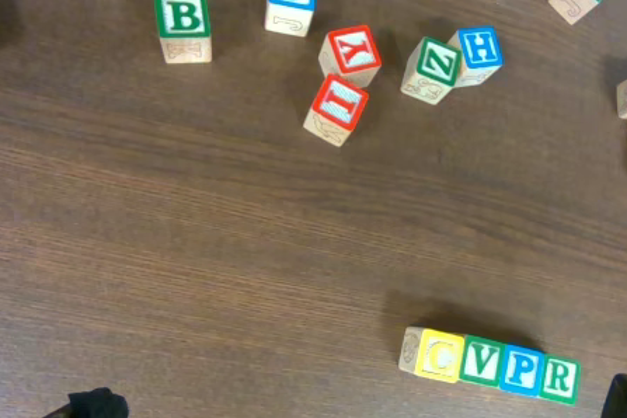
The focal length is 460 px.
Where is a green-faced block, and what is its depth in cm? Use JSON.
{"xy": [483, 352], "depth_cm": 29.8}
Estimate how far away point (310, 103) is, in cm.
32.0
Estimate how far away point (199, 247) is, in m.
0.29
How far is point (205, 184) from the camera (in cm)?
29.5
